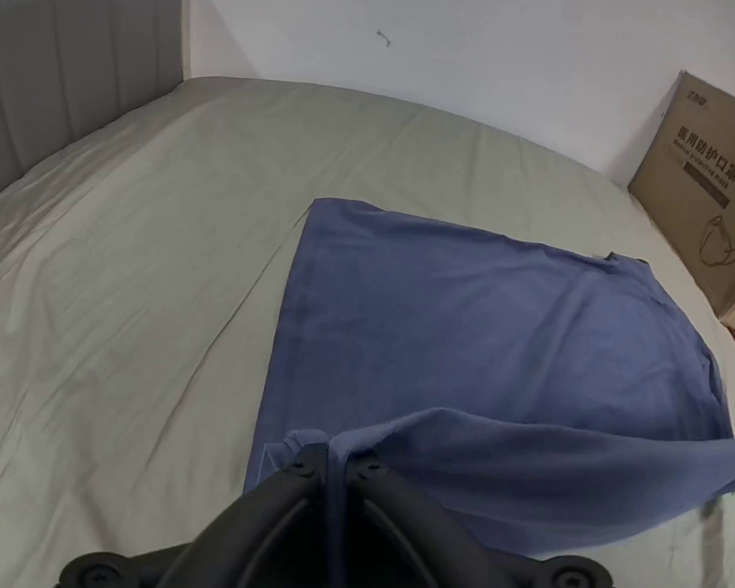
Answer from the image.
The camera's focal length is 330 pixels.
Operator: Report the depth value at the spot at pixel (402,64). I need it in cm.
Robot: around 78.7 cm
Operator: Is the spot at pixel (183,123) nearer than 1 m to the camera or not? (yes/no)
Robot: yes
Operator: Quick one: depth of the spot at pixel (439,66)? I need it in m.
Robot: around 0.781 m
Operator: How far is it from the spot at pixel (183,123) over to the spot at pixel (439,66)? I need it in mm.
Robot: around 687 mm
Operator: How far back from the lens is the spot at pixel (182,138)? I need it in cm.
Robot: around 46.5 cm
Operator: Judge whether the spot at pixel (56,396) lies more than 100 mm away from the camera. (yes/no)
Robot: yes
